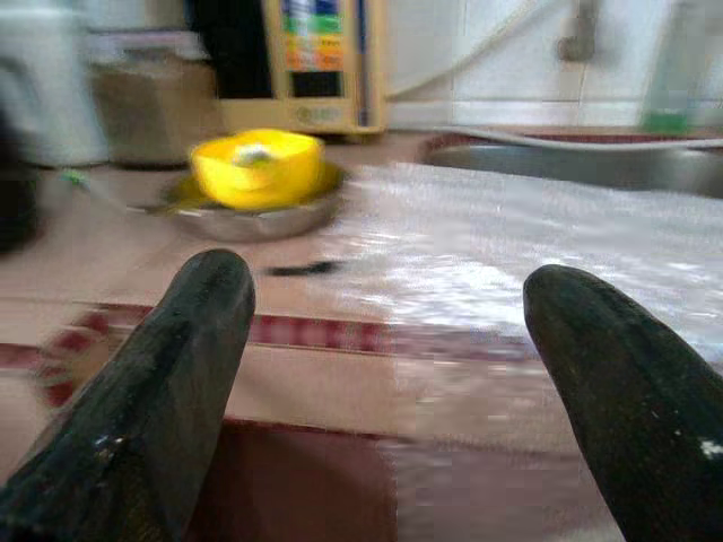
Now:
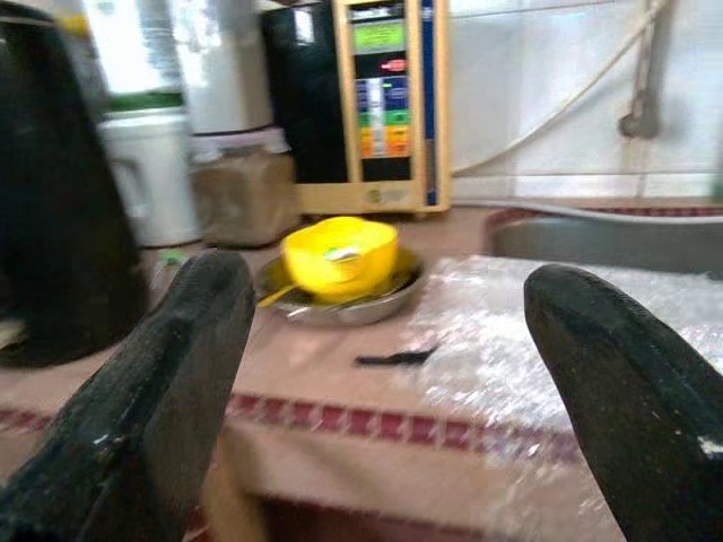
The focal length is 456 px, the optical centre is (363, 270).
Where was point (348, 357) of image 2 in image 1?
[260, 267]
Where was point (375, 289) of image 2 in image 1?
[293, 200]
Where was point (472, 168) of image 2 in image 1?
[409, 92]
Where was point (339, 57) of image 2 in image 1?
out of view
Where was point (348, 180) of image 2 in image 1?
[273, 94]
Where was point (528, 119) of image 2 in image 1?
[466, 39]
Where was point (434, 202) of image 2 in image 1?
[367, 123]
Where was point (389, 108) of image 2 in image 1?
[318, 13]
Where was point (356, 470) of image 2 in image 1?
[265, 381]
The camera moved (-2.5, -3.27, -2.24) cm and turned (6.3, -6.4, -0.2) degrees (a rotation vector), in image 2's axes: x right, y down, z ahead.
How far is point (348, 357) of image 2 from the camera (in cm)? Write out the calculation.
In image 1: (260, 267)
Lens distortion: small
With the camera's turn undone = (260, 267) rotated by (-6.3, 6.4, 0.2) degrees = (312, 317)
Shift in y = 317 - 357 = -40 px
Pixels from centre = 317 - 270 = 47 px
Depth = (focal length · move down - pixels from centre · move ahead) / shift = (456 · (-3.27) - 47 · (-2.24)) / (-40) = (-1491.12 - (-105.28)) / (-40) = -1385.84 / (-40) = 34.6 cm
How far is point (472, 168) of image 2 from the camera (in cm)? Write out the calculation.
In image 1: (409, 92)
Lens distortion: small
With the camera's turn undone = (409, 92) rotated by (-6.3, 6.4, 0.2) degrees = (459, 145)
Shift in y = 145 - 168 = -23 px
Pixels from centre = 145 - 270 = -125 px
Depth = (focal length · move down - pixels from centre · move ahead) / shift = (456 · (-3.27) - (-125) · (-2.24)) / (-23) = (-1491.12 - 280) / (-23) = -1771.12 / (-23) = 77.0 cm
